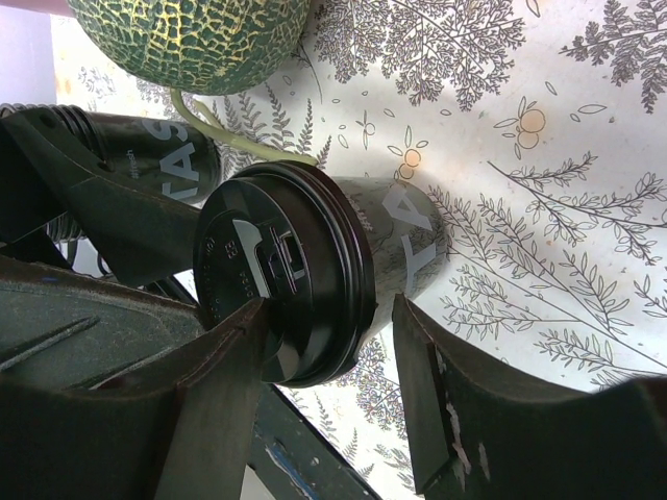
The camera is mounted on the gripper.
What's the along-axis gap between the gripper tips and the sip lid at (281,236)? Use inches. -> Looks like 0.4 inches.
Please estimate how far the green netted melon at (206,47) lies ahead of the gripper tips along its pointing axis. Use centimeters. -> Roughly 10.2 centimeters.
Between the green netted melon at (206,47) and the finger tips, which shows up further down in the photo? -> In the photo, the finger tips appear further down.
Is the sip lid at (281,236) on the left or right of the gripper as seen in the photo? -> The sip lid at (281,236)? left.
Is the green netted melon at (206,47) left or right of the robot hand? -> My answer: left.
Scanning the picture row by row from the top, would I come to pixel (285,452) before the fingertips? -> No.
